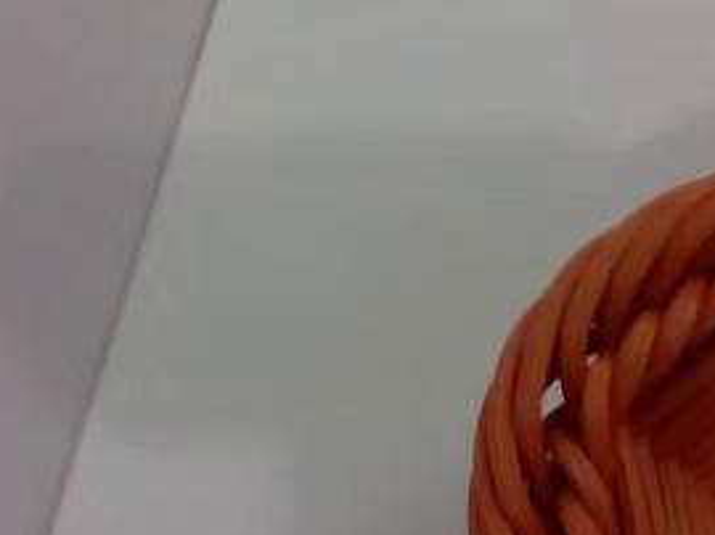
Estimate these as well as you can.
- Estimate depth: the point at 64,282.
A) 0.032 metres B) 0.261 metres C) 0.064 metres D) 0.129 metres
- B
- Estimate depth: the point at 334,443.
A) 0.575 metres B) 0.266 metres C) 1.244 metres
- B
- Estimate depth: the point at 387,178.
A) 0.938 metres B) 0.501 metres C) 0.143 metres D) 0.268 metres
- D
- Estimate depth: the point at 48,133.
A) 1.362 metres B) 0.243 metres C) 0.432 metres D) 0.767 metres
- B
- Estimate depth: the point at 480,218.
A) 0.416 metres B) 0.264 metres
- B
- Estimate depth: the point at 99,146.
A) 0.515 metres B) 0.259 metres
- B
